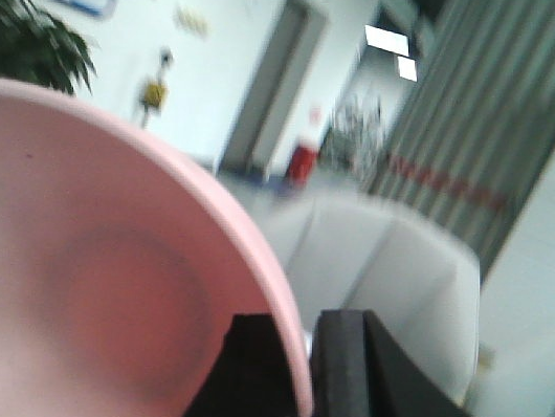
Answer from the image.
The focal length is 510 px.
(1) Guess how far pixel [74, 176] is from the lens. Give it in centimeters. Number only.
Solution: 13
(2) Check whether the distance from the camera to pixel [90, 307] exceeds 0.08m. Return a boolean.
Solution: true
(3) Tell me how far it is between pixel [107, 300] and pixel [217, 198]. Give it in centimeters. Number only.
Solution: 7
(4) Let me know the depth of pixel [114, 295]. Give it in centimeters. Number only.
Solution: 15
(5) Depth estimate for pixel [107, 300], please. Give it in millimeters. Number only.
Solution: 153
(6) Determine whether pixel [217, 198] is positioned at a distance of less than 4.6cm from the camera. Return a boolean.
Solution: false
